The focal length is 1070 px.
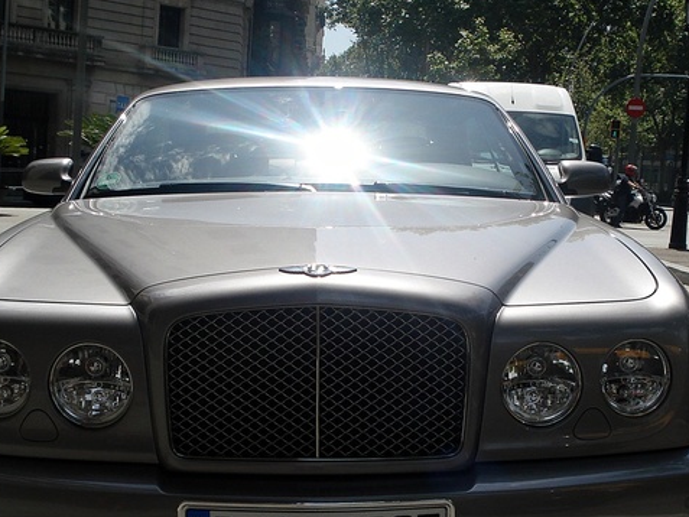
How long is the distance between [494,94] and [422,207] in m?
14.5

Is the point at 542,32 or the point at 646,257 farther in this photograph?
the point at 542,32

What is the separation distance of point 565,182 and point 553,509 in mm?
2363

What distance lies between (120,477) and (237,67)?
40.1m

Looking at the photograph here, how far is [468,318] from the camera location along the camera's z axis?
2394 mm

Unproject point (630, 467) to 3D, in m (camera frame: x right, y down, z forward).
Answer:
(0.66, 0.48, 2.47)

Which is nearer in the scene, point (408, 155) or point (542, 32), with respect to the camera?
point (408, 155)

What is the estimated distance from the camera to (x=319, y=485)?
7.80ft

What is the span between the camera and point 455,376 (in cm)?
241

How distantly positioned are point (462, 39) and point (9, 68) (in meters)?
17.7

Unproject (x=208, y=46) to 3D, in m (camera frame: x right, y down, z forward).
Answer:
(-5.25, -8.19, 40.99)

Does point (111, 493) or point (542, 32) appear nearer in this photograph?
point (111, 493)

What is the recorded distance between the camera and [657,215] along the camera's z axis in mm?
28416

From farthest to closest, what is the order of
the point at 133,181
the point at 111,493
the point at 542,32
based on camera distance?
the point at 542,32
the point at 133,181
the point at 111,493

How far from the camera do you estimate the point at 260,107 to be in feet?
13.6

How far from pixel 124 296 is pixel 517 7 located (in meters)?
43.1

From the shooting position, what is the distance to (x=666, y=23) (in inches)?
2001

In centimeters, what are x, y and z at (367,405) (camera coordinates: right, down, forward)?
(5, 33, 240)

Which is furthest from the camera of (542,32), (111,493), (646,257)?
(542,32)

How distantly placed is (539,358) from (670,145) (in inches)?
2991

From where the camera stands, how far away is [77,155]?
20336mm

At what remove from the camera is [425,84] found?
457 centimetres

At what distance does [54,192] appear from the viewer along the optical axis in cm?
460
